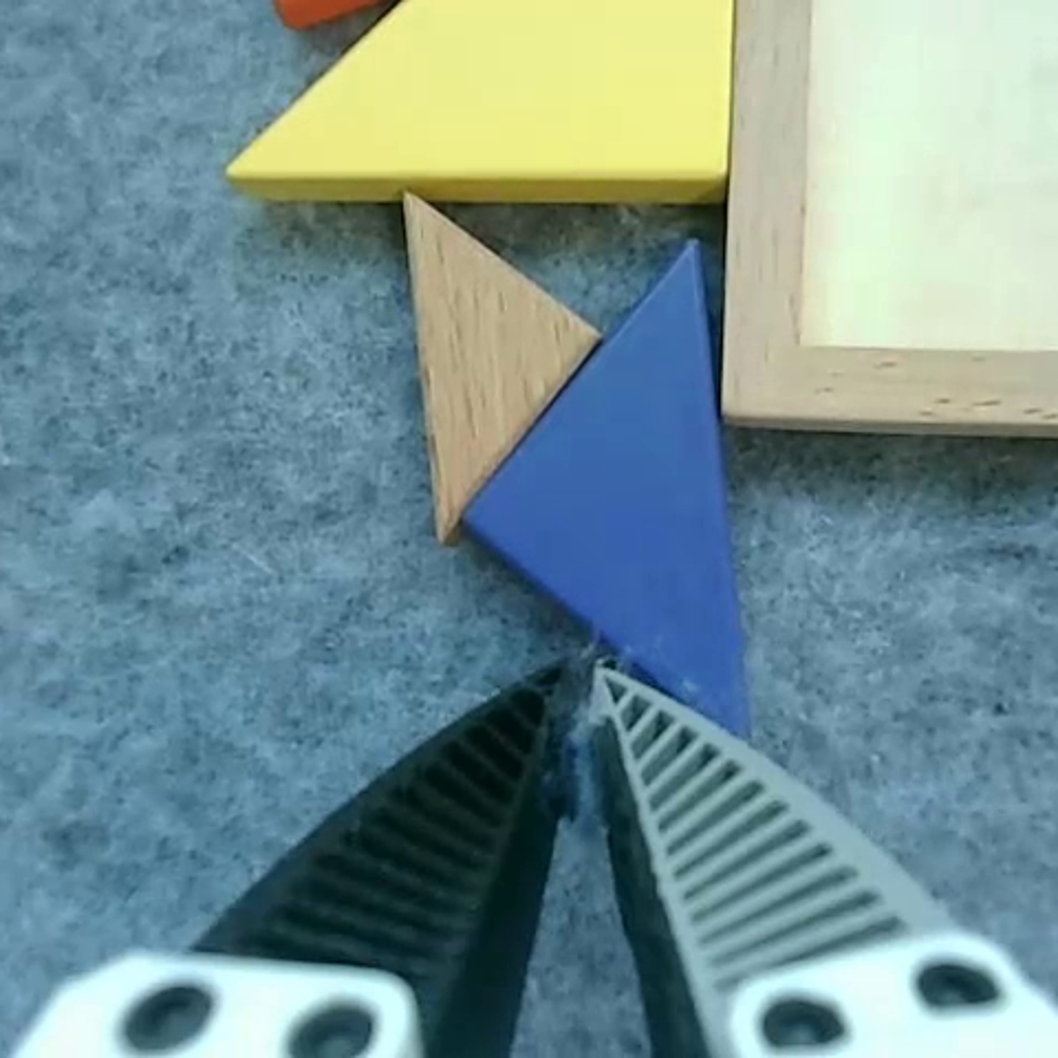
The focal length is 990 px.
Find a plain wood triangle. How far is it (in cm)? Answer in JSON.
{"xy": [501, 347], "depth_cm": 13.0}
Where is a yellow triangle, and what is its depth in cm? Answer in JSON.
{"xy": [488, 100], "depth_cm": 13.2}
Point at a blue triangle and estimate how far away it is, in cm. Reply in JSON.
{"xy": [605, 505], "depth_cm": 12.7}
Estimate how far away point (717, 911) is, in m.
0.085
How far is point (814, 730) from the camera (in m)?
0.131
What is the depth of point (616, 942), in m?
0.130
